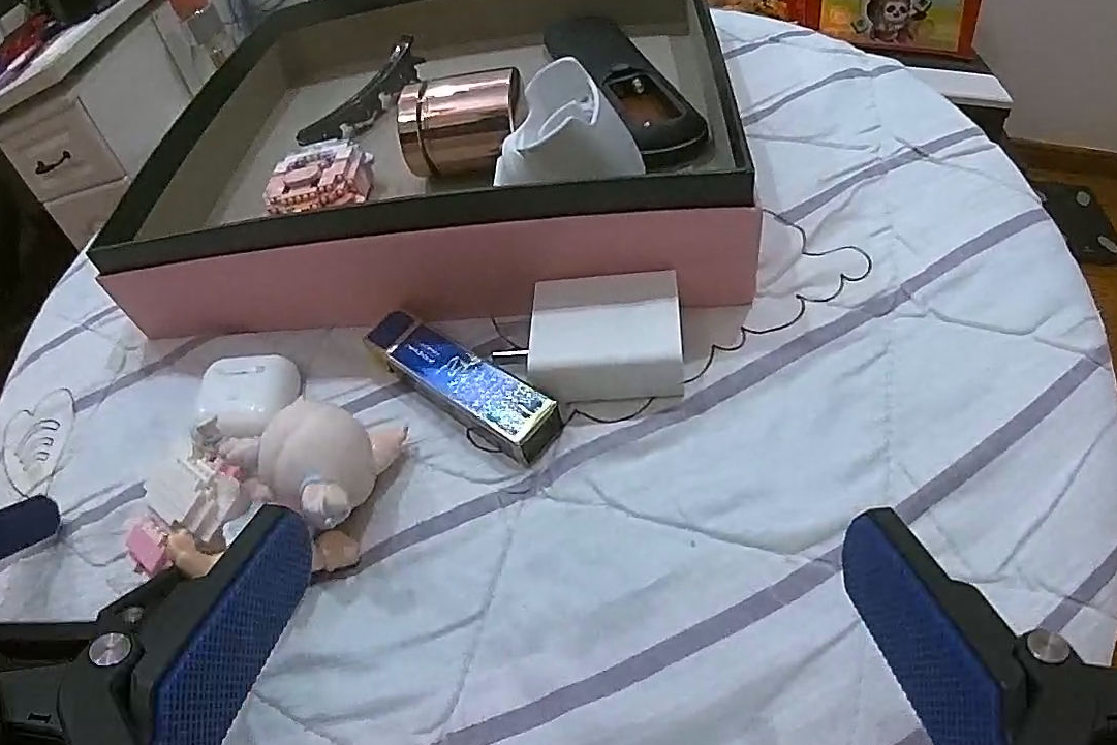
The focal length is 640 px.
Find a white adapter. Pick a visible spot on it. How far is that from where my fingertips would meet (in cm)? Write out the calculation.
Where the fingertips would meet: at (578, 509), depth ≈ 12.9 cm
White adapter: at (604, 336), depth ≈ 20.2 cm
Ahead = object depth - fingertip depth = 20.2 - 12.9 = 7.3 cm
Right of the fingertips ≈ 0.9 cm
Down from the fingertips ≈ -3.6 cm
Straight-line distance = √(ahead² + right² + down²) = √(7.3² + 0.9² + (-3.6)²) = 8.2 cm
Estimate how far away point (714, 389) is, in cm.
20.6
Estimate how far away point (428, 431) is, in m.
0.213
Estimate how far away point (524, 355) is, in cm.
22.4
